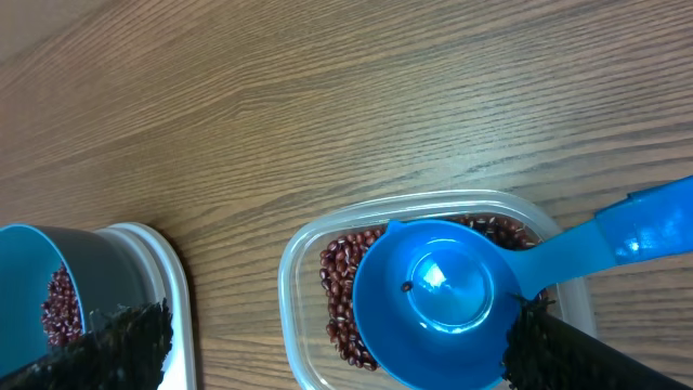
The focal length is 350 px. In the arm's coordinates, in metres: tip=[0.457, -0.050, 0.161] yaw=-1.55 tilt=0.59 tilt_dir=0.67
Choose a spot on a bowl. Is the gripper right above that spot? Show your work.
Bowl: at (369, 211)
Going straight down, the gripper lands at: (419, 260)
Gap right in the picture ≈ -0.023 m
Gap up in the picture ≈ 0.027 m
Picture right, in the arm's axes = (cos(yaw), sin(yaw)) = (cos(-1.55), sin(-1.55)) = (0.021, -1.000)
Picture up, in the arm's axes = (-sin(yaw), cos(yaw)) = (1.000, 0.021)
Move = gap right · picture right + gap up · picture up = -0.023 · (0.021, -1.000) + 0.027 · (1.000, 0.021) = (0.027, 0.024) m
New position = tip + move = (0.457, -0.050) + (0.027, 0.024) = (0.484, -0.026) m
Distance to move = √(0.027² + 0.024²) = 0.036 m
Lined up (within 0.02 m)? 0.036 ≥ 0.02, so no
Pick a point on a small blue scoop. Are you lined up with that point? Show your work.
Small blue scoop: at (439, 283)
Going straight down, the gripper lands at: (419, 260)
Gap right in the picture ≈ 0.011 m
Gap up in the picture ≈ -0.013 m
Picture right, in the arm's axes = (cos(yaw), sin(yaw)) = (cos(-1.55), sin(-1.55)) = (0.021, -1.000)
Picture up, in the arm's axes = (-sin(yaw), cos(yaw)) = (1.000, 0.021)
Move = gap right · picture right + gap up · picture up = 0.011 · (0.021, -1.000) + (-0.013) · (1.000, 0.021) = (-0.013, -0.011) m
New position = tip + move = (0.457, -0.050) + (-0.013, -0.011) = (0.444, -0.061) m
Distance to move = √((-0.013)² + (-0.011)²) = 0.017 m
Lined up (within 0.02 m)? 0.017 < 0.02, so yes
